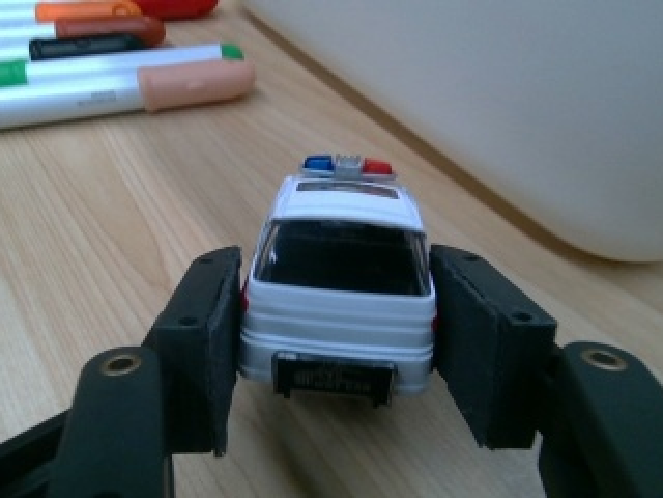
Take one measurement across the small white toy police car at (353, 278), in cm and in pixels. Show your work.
Real size ≈ 3.4 cm
Edges: (251, 269), (431, 286)
Apparent size = √((431 - 251)² + (286 - 269)²) = 181 px
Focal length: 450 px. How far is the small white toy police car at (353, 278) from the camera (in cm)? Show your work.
Depth = focal length × real size / apparent size = 450 × 3.4 / 181 = 8.5 cm
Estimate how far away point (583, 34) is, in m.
0.10
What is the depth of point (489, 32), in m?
0.12
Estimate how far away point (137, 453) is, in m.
0.05
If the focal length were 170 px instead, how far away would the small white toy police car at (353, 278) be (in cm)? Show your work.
Depth = focal length × real size / apparent size = 170 × 3.4 / 181 = 3.2 cm
